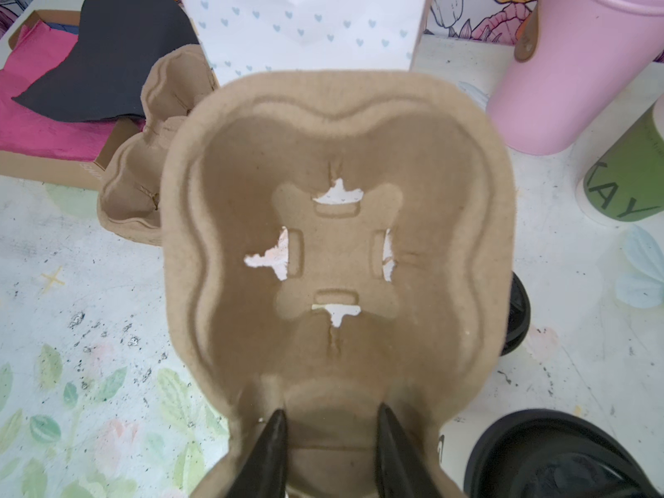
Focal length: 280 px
What's the z-distance of the spot at (547,228) from the camera (millimetres)? A rough figure will do. Leave out the unit. -> 293
How far away does the spot at (128,440) sit from the point where this was shot (millimetres)? A rough figure will do. Leave out the unit. -> 245
what is distance of the spot at (258,457) to the camera
Report lengths in millimetres. A rough figure will do. Leave out the unit. -> 68
From the camera's point of view, which is nearer: the spot at (520,126) or the spot at (291,442)? -> spot at (291,442)
From where this photo was taken, how far away is the spot at (549,418) (millimetres)? A rough figure will do. Leave out the unit. -> 139
Taking depth into account, what's the distance between the spot at (291,442) and the spot at (547,228) (millimetres)? A rough figure will do. Leave out the unit. -> 324
What's the depth of the spot at (580,172) in this frame (millimetres)? A rough figure will do. Leave out the unit. -> 314
So how far is the spot at (549,418) from the spot at (258,457) (millimetres)? A rough figure will do. Leave out the unit. -> 151
